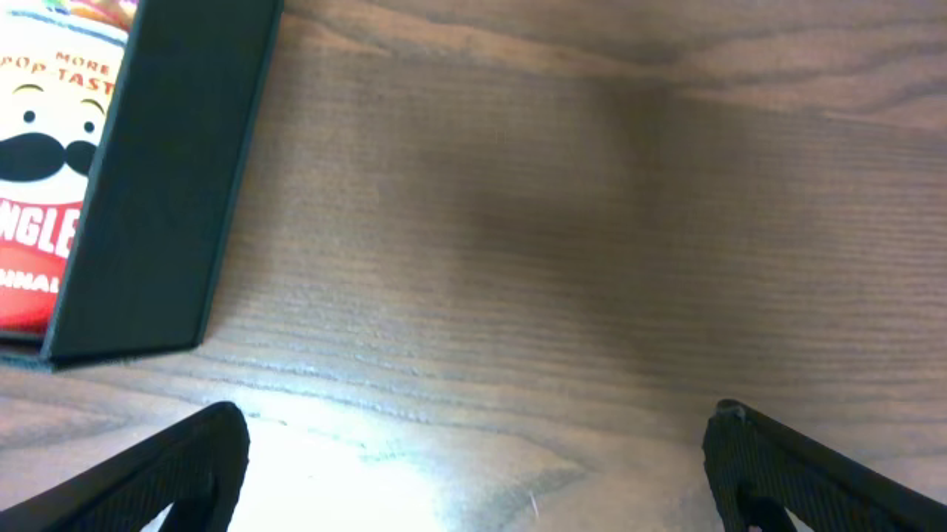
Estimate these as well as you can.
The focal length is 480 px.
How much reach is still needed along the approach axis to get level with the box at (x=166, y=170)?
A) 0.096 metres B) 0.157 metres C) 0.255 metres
A)
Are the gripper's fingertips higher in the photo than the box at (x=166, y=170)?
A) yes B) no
B)
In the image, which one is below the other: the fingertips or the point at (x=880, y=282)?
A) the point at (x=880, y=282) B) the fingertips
B)
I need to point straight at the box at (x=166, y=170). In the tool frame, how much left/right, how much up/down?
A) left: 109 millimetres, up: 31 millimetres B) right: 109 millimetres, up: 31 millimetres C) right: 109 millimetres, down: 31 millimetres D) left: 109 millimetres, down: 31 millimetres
A)
